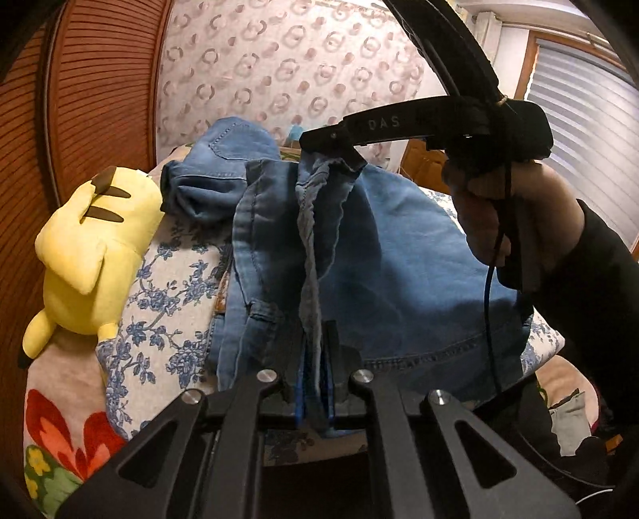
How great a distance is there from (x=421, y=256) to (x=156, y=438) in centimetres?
26.8

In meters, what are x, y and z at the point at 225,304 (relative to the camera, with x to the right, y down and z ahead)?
(-0.065, 0.028, 0.165)

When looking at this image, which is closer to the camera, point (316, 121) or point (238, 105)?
point (238, 105)

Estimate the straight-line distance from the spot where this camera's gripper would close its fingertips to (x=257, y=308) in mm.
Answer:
48

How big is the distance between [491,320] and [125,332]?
324mm

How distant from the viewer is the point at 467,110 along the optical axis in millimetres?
81

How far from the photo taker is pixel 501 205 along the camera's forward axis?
12.0 cm

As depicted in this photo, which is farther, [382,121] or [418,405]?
[382,121]

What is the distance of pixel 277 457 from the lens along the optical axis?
0.377ft

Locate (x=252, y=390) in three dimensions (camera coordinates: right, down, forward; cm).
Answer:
(-2.1, 4.0, 7.0)

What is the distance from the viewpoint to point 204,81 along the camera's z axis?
4.578ft

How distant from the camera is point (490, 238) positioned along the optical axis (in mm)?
135

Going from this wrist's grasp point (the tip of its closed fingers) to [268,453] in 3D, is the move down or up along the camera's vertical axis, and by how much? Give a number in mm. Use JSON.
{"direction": "down", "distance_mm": 81}

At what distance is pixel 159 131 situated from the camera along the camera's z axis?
157.4cm

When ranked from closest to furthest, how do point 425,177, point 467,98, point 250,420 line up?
point 250,420 → point 467,98 → point 425,177

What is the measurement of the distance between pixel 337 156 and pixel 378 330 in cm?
13.2

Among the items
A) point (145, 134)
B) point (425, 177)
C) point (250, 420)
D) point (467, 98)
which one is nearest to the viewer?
point (250, 420)

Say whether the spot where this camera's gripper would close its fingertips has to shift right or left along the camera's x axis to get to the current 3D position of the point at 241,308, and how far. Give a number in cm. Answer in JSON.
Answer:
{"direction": "left", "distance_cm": 5.2}

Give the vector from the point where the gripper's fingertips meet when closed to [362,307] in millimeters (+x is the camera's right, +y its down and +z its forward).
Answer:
(35, -2, 51)

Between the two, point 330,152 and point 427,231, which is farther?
point 427,231

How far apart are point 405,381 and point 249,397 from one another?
4.66 inches

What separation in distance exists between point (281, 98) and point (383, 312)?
208.1 centimetres

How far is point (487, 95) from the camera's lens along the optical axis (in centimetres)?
7.7

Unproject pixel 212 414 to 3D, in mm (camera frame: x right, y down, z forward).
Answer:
(-33, 47, 61)

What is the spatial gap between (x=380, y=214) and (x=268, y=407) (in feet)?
0.826

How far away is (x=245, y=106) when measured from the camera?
65.02 inches

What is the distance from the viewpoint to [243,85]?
1.514 metres
